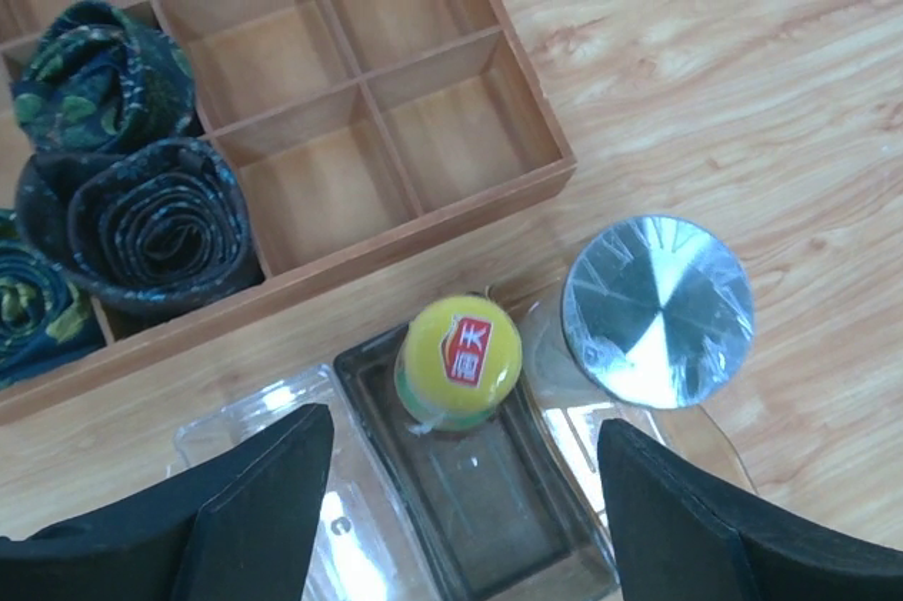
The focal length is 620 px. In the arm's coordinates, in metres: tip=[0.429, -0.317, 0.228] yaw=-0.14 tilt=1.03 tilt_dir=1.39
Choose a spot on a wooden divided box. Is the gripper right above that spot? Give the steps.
Wooden divided box: pixel (380, 124)
Spot straight below the gripper: (456, 428)
Error right in the image ≈ -0.036 m
Error up in the image ≈ 0.165 m
Image right, in the arm's axes = (cos(yaw), sin(yaw)) = (cos(-0.14), sin(-0.14)) = (0.990, -0.140)
Image up, in the arm's axes = (-sin(yaw), cos(yaw)) = (0.140, 0.990)
Move = error right × image right + error up × image up = -0.036 × (0.990, -0.140) + 0.165 × (0.140, 0.990) = (-0.013, 0.168) m
Target = tip + move = (0.429, -0.317) + (-0.013, 0.168) = (0.416, -0.149) m
Distance to move = √((-0.013)² + 0.168²) = 0.169 m
Lined up (within 0.02 m)? 0.169 ≥ 0.02, so no
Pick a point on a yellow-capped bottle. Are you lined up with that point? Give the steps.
Yellow-capped bottle: pixel (460, 353)
Spot straight below the gripper: (456, 428)
Error right in the image ≈ 0.000 m
Error up in the image ≈ 0.020 m
Image right, in the arm's axes = (cos(yaw), sin(yaw)) = (cos(-0.14), sin(-0.14)) = (0.990, -0.140)
Image up, in the arm's axes = (-sin(yaw), cos(yaw)) = (0.140, 0.990)
Move = error right × image right + error up × image up = 0.000 × (0.990, -0.140) + 0.020 × (0.140, 0.990) = (0.003, 0.020) m
Target = tip + move = (0.429, -0.317) + (0.003, 0.020) = (0.432, -0.297) m
Distance to move = √(0.003² + 0.020²) = 0.02022 m
Lined up (within 0.02 m)? 0.02022 ≥ 0.02, so no
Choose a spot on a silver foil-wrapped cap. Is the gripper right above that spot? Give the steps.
Silver foil-wrapped cap: pixel (657, 296)
Spot straight below the gripper: (456, 428)
Error right in the image ≈ 0.070 m
Error up in the image ≈ 0.048 m
Image right, in the arm's axes = (cos(yaw), sin(yaw)) = (cos(-0.14), sin(-0.14)) = (0.990, -0.140)
Image up, in the arm's axes = (-sin(yaw), cos(yaw)) = (0.140, 0.990)
Move = error right × image right + error up × image up = 0.070 × (0.990, -0.140) + 0.048 × (0.140, 0.990) = (0.076, 0.038) m
Target = tip + move = (0.429, -0.317) + (0.076, 0.038) = (0.505, -0.279) m
Distance to move = √(0.076² + 0.038²) = 0.085 m
Lined up (within 0.02 m)? 0.085 ≥ 0.02, so no
